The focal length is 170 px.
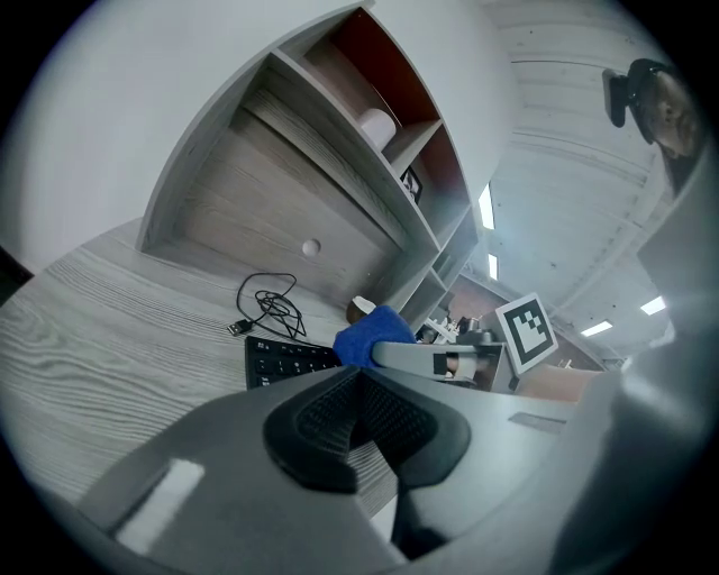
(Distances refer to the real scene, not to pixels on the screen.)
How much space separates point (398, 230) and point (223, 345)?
53.9 cm

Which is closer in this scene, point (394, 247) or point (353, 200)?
point (353, 200)

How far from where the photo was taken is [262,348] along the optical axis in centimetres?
15.0

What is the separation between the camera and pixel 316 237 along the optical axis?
42.8cm

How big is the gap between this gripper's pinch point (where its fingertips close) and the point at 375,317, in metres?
0.102

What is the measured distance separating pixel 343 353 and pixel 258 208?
34.2cm

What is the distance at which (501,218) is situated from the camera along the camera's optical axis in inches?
89.25

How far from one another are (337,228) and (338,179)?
0.129 metres

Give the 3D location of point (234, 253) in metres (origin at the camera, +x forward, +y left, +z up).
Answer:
(0.330, 0.282, 0.073)

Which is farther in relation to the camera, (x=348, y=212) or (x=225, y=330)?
(x=348, y=212)

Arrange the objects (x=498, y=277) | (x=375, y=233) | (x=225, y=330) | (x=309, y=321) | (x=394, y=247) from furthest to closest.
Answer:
(x=498, y=277), (x=394, y=247), (x=375, y=233), (x=309, y=321), (x=225, y=330)

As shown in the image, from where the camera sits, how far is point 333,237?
0.455 metres

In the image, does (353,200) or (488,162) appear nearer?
(353,200)

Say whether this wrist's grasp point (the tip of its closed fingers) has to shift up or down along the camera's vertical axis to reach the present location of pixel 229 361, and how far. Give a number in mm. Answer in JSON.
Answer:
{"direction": "down", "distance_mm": 24}

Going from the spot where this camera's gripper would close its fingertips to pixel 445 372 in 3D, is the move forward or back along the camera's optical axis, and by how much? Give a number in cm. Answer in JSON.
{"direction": "forward", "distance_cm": 2.5}

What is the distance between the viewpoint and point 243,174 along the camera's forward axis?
26.5 cm

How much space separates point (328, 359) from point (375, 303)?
0.426 m

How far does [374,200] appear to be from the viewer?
0.436 metres

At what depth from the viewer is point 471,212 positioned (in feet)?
1.750

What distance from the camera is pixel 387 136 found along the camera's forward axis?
11.08 inches

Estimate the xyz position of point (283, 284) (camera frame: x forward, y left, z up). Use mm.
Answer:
(402, 187, 2)

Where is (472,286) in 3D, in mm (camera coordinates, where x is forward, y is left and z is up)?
(4653, -3501, -44)

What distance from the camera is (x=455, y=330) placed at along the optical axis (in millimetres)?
2534

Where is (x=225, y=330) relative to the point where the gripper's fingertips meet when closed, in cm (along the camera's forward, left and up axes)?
(5.7, 16.6, 0.0)

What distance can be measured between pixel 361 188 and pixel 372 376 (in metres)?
0.431

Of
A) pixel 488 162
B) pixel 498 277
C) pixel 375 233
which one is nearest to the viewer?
pixel 375 233

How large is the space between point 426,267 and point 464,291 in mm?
5211
